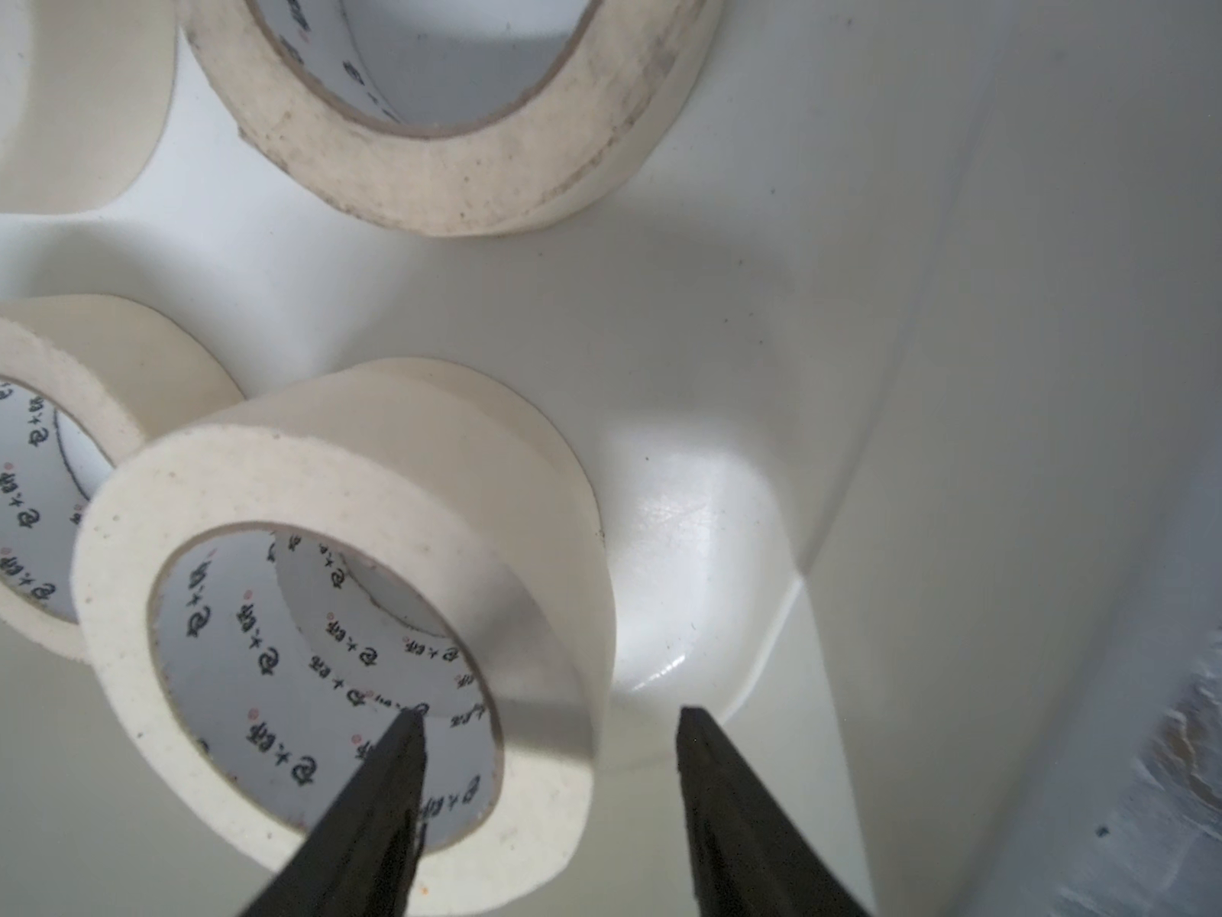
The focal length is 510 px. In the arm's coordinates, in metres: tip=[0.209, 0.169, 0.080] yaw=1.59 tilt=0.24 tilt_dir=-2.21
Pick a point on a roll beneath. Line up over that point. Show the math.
Roll beneath: pixel (7, 100)
Spot straight below the gripper: (559, 741)
Offset right in the image ~ -0.137 m
Offset up in the image ~ 0.112 m
Image right, in the arm's axes = (cos(yaw), sin(yaw)) = (cos(1.59), sin(1.59)) = (-0.019, 1.000)
Image up, in the arm's axes = (-sin(yaw), cos(yaw)) = (-1.000, -0.019)
Move = offset right * image right + offset up * image up = -0.137 * (-0.019, 1.000) + 0.112 * (-1.000, -0.019) = (-0.109, -0.139) m
Target = tip + move = (0.209, 0.169) + (-0.109, -0.139) = (0.100, 0.030) m
Length of the move = sqrt((-0.109)**2 + (-0.139)**2) = 0.177 m
Already lined up (within 0.02 m)? 0.177 >= 0.02, so no
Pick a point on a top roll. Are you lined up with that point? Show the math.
Top roll: pixel (496, 176)
Spot straight below the gripper: (559, 741)
Offset right in the image ~ -0.019 m
Offset up in the image ~ 0.093 m
Image right, in the arm's axes = (cos(yaw), sin(yaw)) = (cos(1.59), sin(1.59)) = (-0.019, 1.000)
Image up, in the arm's axes = (-sin(yaw), cos(yaw)) = (-1.000, -0.019)
Move = offset right * image right + offset up * image up = -0.019 * (-0.019, 1.000) + 0.093 * (-1.000, -0.019) = (-0.093, -0.021) m
Target = tip + move = (0.209, 0.169) + (-0.093, -0.021) = (0.116, 0.148) m
Length of the move = sqrt((-0.093)**2 + (-0.021)**2) = 0.095 m
Lined up (within 0.02 m)? 0.095 >= 0.02, so no
